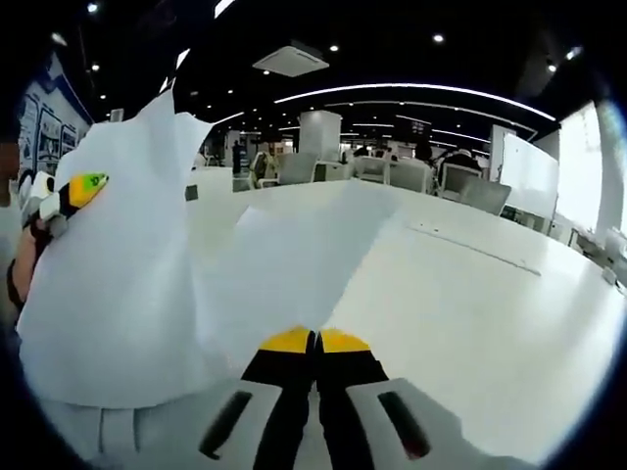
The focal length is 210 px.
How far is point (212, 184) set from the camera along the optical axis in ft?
5.712

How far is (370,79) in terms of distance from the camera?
3152 mm

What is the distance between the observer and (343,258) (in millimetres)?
228

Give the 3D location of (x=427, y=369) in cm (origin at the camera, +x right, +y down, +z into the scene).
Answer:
(7.0, 8.2, 9.4)

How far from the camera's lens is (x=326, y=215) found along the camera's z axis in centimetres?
38.5

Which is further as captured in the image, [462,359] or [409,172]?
[409,172]

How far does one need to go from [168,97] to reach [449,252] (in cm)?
42.5

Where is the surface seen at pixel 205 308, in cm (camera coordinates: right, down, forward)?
(-8.3, 5.5, 13.6)

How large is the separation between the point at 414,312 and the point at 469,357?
0.062 m

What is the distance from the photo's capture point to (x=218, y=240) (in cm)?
25.5

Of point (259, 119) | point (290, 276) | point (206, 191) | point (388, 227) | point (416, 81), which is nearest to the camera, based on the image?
point (290, 276)

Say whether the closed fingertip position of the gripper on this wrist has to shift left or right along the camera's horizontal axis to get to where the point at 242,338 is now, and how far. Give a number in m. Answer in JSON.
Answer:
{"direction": "left", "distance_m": 0.058}

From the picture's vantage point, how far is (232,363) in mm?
97

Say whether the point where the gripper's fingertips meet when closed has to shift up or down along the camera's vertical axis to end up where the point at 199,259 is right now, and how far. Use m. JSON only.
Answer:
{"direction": "up", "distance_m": 0.031}

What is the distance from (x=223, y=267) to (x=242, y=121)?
19.670 feet

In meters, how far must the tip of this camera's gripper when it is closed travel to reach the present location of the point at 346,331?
0.014

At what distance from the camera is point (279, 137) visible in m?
5.194

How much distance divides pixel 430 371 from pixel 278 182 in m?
2.576

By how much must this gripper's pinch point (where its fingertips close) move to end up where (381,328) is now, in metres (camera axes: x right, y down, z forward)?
(0.037, 0.009, 0.004)

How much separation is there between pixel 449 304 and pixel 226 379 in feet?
0.605

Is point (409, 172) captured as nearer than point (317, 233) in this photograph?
No

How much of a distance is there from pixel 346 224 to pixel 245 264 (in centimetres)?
19.4

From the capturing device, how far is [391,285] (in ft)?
0.597

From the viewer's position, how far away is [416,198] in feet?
2.241

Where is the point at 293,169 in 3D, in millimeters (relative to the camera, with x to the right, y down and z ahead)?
(-256, -849, 2477)

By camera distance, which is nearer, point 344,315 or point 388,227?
point 344,315

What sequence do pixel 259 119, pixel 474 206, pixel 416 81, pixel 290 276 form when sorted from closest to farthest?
pixel 290 276
pixel 474 206
pixel 416 81
pixel 259 119
